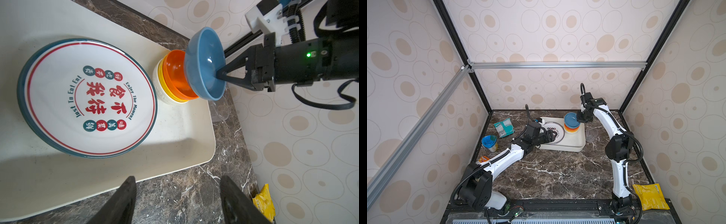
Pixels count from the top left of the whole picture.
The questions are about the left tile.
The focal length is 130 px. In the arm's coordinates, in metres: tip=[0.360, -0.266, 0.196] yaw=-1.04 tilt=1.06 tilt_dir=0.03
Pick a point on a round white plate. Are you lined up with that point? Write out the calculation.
Round white plate: pixel (87, 97)
Going straight down, the gripper lands at: (110, 177)
Error right in the image ~ -0.062 m
Error up in the image ~ 0.118 m
Image right, in the arm's axes = (cos(yaw), sin(yaw)) = (cos(-1.04), sin(-1.04)) = (0.506, -0.862)
Image up, in the arm's axes = (-sin(yaw), cos(yaw)) = (0.862, 0.506)
Move = error right * image right + error up * image up = -0.062 * (0.506, -0.862) + 0.118 * (0.862, 0.506) = (0.070, 0.113) m
New position = tip + move = (0.360, -0.266) + (0.070, 0.113) = (0.430, -0.153) m
Length of the move = sqrt(0.070**2 + 0.113**2) = 0.133 m
Lined up (within 0.02 m)? 0.133 >= 0.02, so no
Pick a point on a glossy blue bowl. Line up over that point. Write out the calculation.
Glossy blue bowl: pixel (204, 64)
Going straight down, the gripper lands at: (110, 177)
Error right in the image ~ 0.107 m
Error up in the image ~ 0.199 m
Image right, in the arm's axes = (cos(yaw), sin(yaw)) = (cos(-1.04), sin(-1.04)) = (0.506, -0.862)
Image up, in the arm's axes = (-sin(yaw), cos(yaw)) = (0.862, 0.506)
Move = error right * image right + error up * image up = 0.107 * (0.506, -0.862) + 0.199 * (0.862, 0.506) = (0.226, 0.008) m
New position = tip + move = (0.360, -0.266) + (0.226, 0.008) = (0.586, -0.258) m
Length of the move = sqrt(0.226**2 + 0.008**2) = 0.226 m
Lined up before moving (within 0.02 m)? 0.226 >= 0.02, so no
